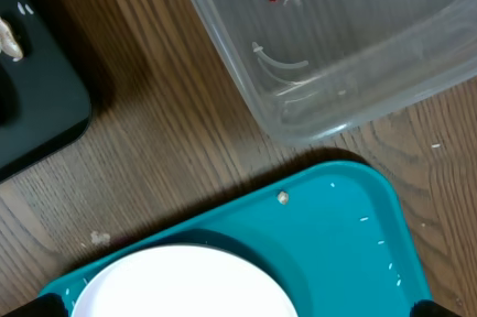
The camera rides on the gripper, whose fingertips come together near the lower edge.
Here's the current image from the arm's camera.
the teal tray at (x=327, y=241) lateral side relative to the gripper: right
gripper line-up move for the black tray at (x=35, y=88): 14cm left; 3cm up
remaining fingertip advance to the teal tray at (x=327, y=241): 17cm
